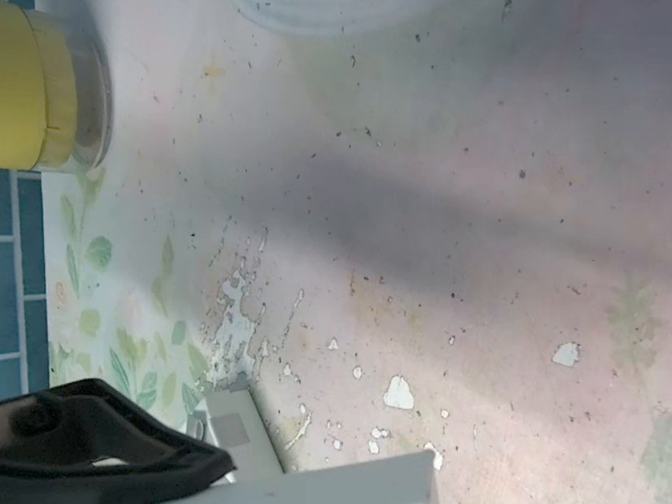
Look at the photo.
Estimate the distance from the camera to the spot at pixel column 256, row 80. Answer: 0.36 metres
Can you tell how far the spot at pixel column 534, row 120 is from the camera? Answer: 0.23 metres
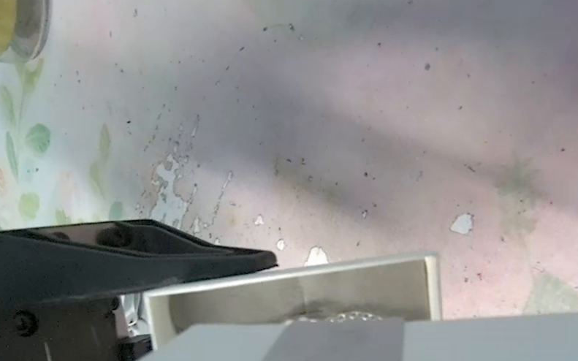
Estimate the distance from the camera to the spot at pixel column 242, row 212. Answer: 0.35 metres
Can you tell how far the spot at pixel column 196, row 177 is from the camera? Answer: 0.38 metres
